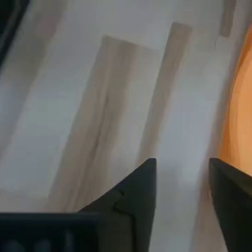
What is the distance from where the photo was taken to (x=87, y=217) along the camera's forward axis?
4.2 centimetres

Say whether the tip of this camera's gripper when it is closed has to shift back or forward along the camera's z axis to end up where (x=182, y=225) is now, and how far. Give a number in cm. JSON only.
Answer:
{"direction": "forward", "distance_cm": 2.7}

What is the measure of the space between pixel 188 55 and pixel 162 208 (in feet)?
0.34

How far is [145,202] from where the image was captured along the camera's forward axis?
0.299 feet

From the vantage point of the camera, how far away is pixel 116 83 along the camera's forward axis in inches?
6.02

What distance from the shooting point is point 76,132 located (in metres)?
0.15

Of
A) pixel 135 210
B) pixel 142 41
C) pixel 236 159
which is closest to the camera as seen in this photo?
pixel 135 210

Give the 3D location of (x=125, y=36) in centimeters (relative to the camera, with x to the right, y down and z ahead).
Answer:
(0.0, -6.3, 16.0)

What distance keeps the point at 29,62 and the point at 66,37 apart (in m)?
0.03

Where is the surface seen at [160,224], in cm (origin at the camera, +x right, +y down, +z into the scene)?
(2.1, 5.9, 13.3)

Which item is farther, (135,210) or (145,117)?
(145,117)

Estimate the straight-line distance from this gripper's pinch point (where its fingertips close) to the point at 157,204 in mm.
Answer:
42

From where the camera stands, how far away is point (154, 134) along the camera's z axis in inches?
5.72

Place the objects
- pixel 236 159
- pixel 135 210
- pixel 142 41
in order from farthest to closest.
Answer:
pixel 142 41
pixel 236 159
pixel 135 210

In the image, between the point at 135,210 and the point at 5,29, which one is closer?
the point at 135,210

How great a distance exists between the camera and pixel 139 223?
0.08 m

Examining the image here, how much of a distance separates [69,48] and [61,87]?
2.8 centimetres

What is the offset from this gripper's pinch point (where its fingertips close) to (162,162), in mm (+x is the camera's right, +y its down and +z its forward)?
(-4, 4, 35)

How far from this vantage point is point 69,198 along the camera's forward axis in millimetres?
138

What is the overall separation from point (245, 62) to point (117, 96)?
9.2cm

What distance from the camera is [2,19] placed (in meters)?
0.14

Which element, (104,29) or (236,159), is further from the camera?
(104,29)

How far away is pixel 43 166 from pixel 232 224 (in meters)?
0.11

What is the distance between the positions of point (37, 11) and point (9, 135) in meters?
0.09

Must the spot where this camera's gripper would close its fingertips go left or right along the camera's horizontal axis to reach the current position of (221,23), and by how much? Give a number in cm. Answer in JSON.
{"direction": "right", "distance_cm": 4.4}

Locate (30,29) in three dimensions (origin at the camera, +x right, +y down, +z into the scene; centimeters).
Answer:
(-6.3, -6.5, 16.2)

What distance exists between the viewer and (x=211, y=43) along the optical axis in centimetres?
15.9
